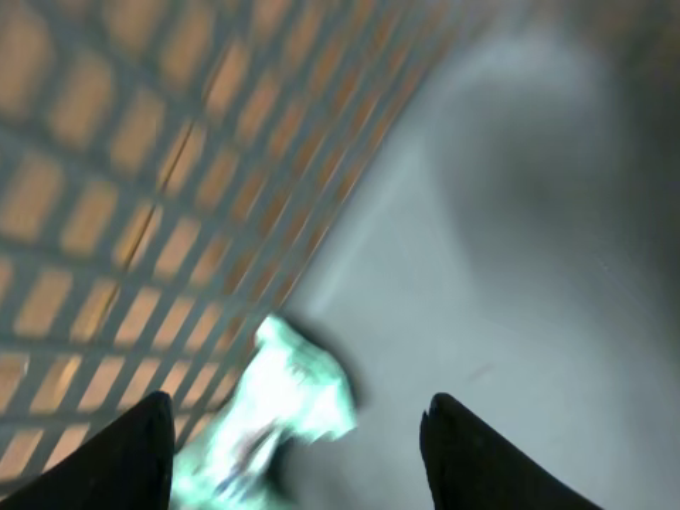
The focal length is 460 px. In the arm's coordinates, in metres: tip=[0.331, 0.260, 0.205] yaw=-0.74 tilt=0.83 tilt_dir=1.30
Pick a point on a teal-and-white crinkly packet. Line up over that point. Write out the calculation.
Teal-and-white crinkly packet: at (269, 411)
Where the gripper would land: (435, 395)
Error right in the image ≈ -0.093 m
Error up in the image ≈ -0.011 m
Image right, in the arm's axes = (cos(yaw), sin(yaw)) = (cos(-0.74), sin(-0.74)) = (0.738, -0.674)
Image up, in the arm's axes = (-sin(yaw), cos(yaw)) = (0.674, 0.738)
Move = error right × image right + error up × image up = -0.093 × (0.738, -0.674) + (-0.011) × (0.674, 0.738) = (-0.076, 0.055) m
Target = tip + move = (0.331, 0.260) + (-0.076, 0.055) = (0.255, 0.315) m
Distance to move = √((-0.076)² + 0.055²) = 0.094 m
Lined up already (within 0.02 m)? 0.094 ≥ 0.02, so no
